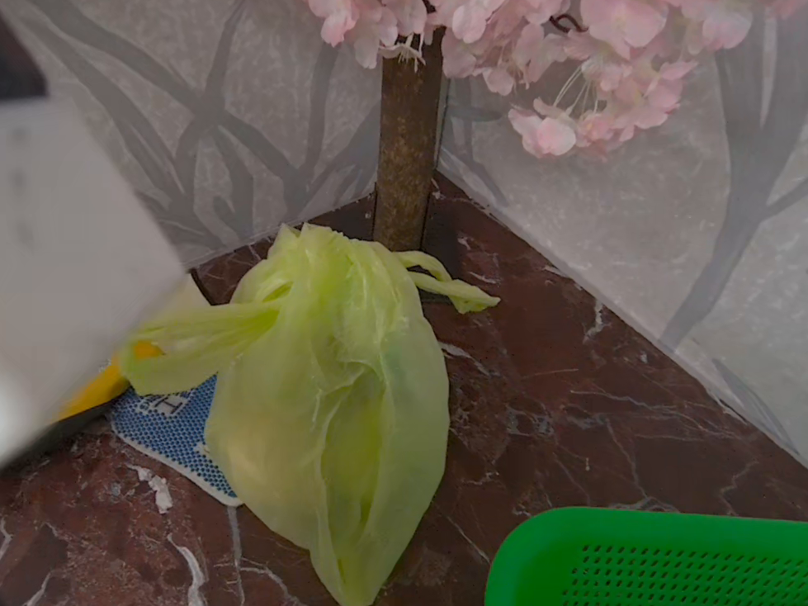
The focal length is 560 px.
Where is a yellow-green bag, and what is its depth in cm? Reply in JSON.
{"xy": [329, 402], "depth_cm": 35.3}
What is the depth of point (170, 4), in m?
0.507
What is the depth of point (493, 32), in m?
0.379
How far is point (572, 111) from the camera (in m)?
0.347
